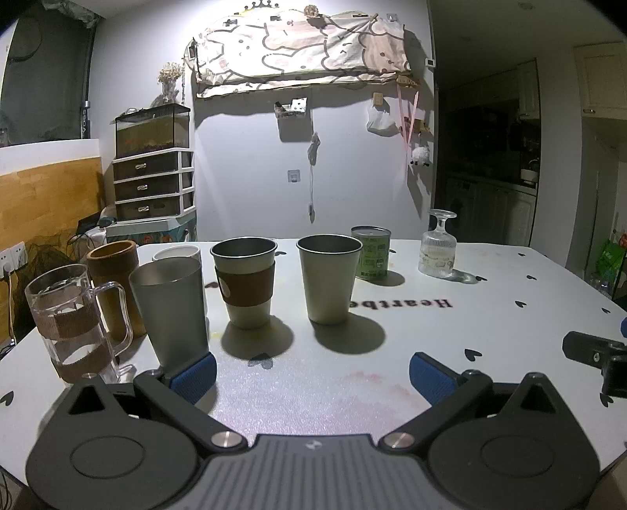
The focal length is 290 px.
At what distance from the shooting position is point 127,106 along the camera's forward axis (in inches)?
39.19

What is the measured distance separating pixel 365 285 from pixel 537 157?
2.100 metres

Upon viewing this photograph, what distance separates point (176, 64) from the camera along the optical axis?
2.914 ft

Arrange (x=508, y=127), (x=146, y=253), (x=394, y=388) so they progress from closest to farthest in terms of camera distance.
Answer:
(x=394, y=388)
(x=146, y=253)
(x=508, y=127)

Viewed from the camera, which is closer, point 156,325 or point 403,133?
point 156,325

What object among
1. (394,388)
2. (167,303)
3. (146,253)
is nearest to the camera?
(167,303)

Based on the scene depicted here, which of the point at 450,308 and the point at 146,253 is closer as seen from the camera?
the point at 450,308

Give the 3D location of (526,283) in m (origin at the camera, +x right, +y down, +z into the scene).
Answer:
(0.448, -0.006, 0.494)

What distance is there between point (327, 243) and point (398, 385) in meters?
0.208

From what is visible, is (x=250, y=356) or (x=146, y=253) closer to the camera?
(x=250, y=356)

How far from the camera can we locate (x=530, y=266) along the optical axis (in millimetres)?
589

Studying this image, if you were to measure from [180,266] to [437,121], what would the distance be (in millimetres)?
1331

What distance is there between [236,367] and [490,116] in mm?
3026

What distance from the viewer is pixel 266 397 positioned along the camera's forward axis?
0.850 ft

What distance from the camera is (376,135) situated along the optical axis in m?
1.139

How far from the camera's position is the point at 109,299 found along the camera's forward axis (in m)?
0.295

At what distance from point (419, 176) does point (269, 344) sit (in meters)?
1.179

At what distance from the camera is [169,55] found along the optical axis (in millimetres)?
914

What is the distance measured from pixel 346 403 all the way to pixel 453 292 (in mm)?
315

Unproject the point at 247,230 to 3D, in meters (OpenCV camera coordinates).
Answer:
(-0.303, -0.255, 1.310)

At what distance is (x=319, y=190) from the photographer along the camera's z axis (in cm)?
124.2

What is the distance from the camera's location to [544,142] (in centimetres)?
137.0

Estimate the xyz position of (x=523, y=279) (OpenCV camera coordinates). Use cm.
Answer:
(45.5, -1.5, 51.3)
